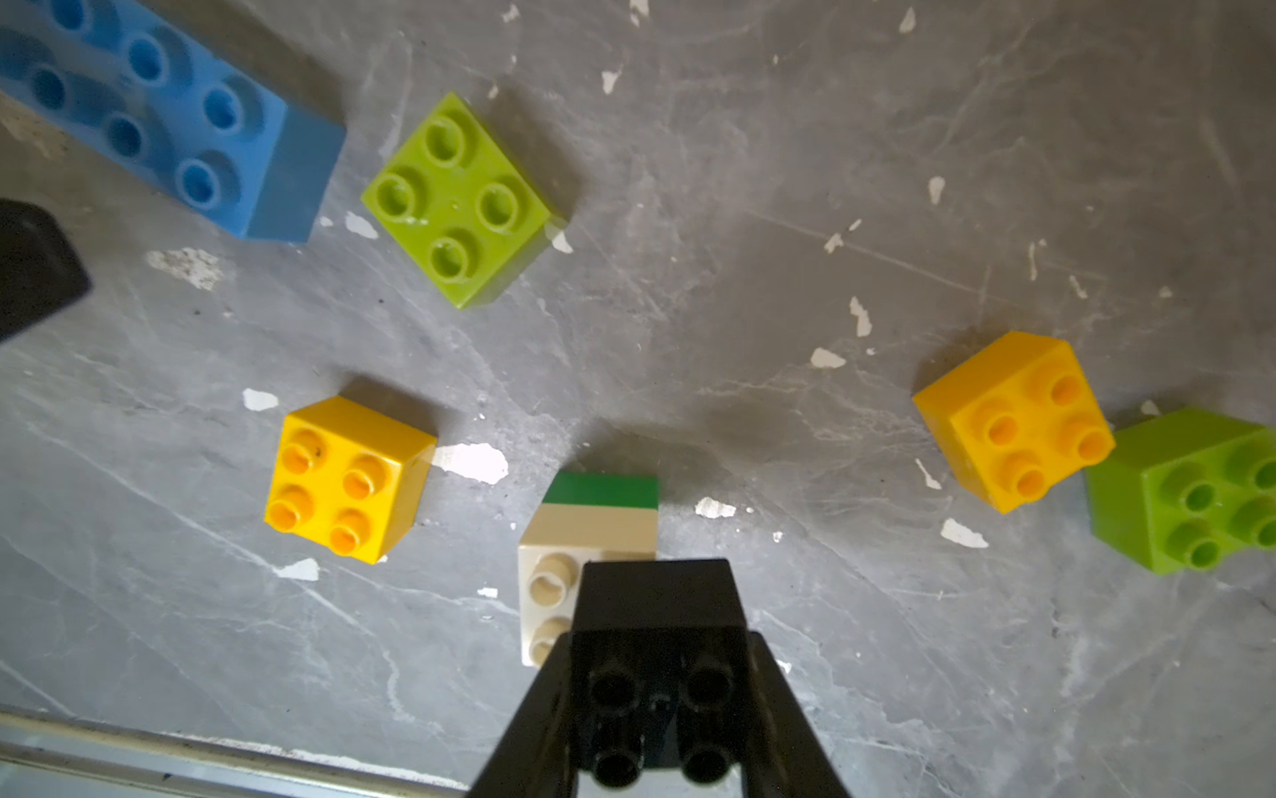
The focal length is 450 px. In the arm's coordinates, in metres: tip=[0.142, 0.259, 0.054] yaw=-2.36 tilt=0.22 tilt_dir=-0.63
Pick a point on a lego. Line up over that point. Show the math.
Lego: pixel (1012, 417)
Where the gripper would land: (656, 654)
Error right in the image ≈ 0.088 m
Error up in the image ≈ 0.043 m
Image right, in the arm's axes = (cos(yaw), sin(yaw)) = (cos(-2.36), sin(-2.36)) = (-0.710, -0.704)
Image up, in the arm's axes = (-sin(yaw), cos(yaw)) = (0.704, -0.710)
Move = error right * image right + error up * image up = 0.088 * (-0.710, -0.704) + 0.043 * (0.704, -0.710) = (-0.032, -0.092) m
Target = tip + move = (0.142, 0.259) + (-0.032, -0.092) = (0.110, 0.167) m
Distance to move = sqrt((-0.032)^2 + (-0.092)^2) = 0.097 m
Lined up to begin with (within 0.02 m)? 0.097 >= 0.02, so no
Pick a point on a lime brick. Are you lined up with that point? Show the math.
Lime brick: pixel (458, 206)
Where the gripper would land: (656, 654)
Error right in the image ≈ -0.047 m
Error up in the image ≈ 0.088 m
Image right, in the arm's axes = (cos(yaw), sin(yaw)) = (cos(-2.36), sin(-2.36)) = (-0.710, -0.704)
Image up, in the arm's axes = (-sin(yaw), cos(yaw)) = (0.704, -0.710)
Move = error right * image right + error up * image up = -0.047 * (-0.710, -0.704) + 0.088 * (0.704, -0.710) = (0.095, -0.029) m
Target = tip + move = (0.142, 0.259) + (0.095, -0.029) = (0.237, 0.230) m
Distance to move = sqrt(0.095^2 + (-0.029)^2) = 0.099 m
Lined up (within 0.02 m)? 0.099 >= 0.02, so no
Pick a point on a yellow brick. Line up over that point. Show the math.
Yellow brick: pixel (352, 463)
Where the gripper would land: (656, 654)
Error right in the image ≈ -0.081 m
Error up in the image ≈ 0.028 m
Image right, in the arm's axes = (cos(yaw), sin(yaw)) = (cos(-2.36), sin(-2.36)) = (-0.710, -0.704)
Image up, in the arm's axes = (-sin(yaw), cos(yaw)) = (0.704, -0.710)
Move = error right * image right + error up * image up = -0.081 * (-0.710, -0.704) + 0.028 * (0.704, -0.710) = (0.077, 0.037) m
Target = tip + move = (0.142, 0.259) + (0.077, 0.037) = (0.219, 0.296) m
Distance to move = sqrt(0.077^2 + 0.037^2) = 0.085 m
Lined up to begin with (within 0.02 m)? 0.085 >= 0.02, so no
